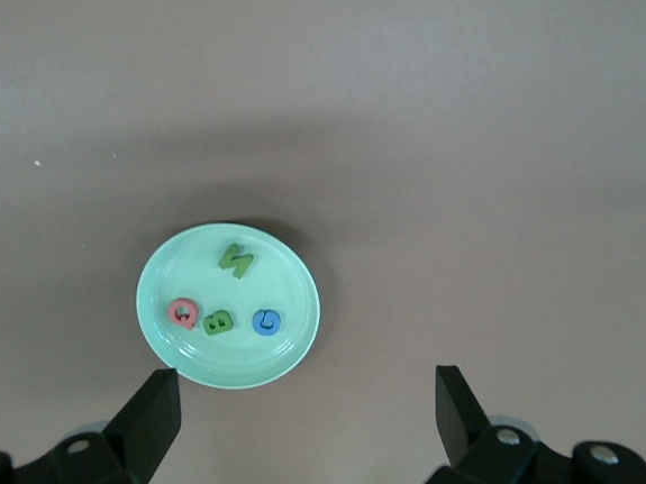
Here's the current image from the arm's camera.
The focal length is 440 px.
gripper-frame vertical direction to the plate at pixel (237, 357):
down
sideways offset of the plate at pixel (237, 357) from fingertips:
left: 10 cm
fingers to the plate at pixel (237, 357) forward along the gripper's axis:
33 cm
